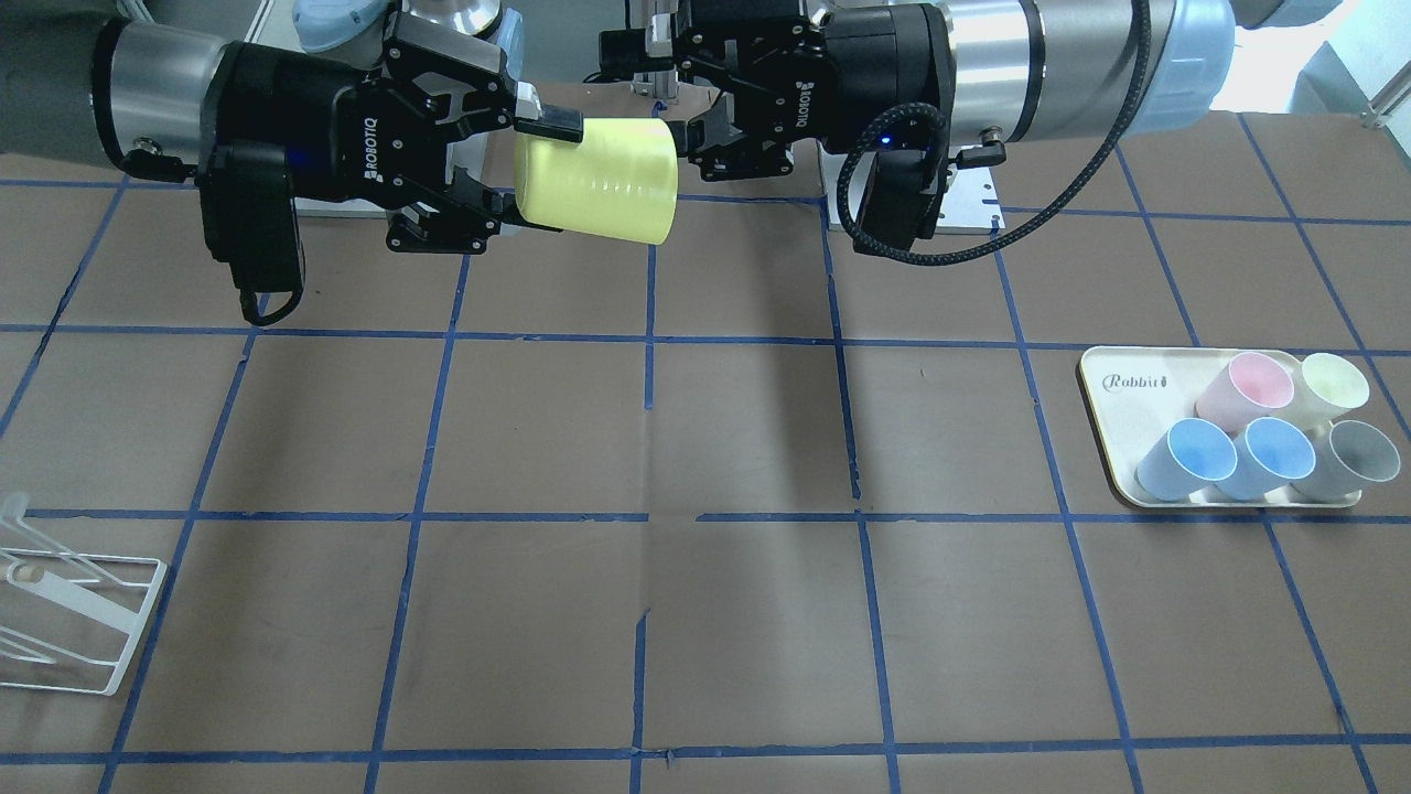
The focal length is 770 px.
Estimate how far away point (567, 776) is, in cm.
71.9
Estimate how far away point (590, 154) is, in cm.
43.4
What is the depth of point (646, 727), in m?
0.745
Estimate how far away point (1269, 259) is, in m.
1.089
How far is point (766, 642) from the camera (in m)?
0.791
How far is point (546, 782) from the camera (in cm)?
71.8
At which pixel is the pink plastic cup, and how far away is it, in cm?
(1251, 387), 92.0 cm
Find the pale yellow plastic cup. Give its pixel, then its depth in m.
(1325, 386), 0.922 m
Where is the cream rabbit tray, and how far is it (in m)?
(1134, 395), 0.954 m
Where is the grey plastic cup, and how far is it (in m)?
(1348, 457), 0.881 m
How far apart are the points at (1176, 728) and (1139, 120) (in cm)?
64.1
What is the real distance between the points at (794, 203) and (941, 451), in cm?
41.7
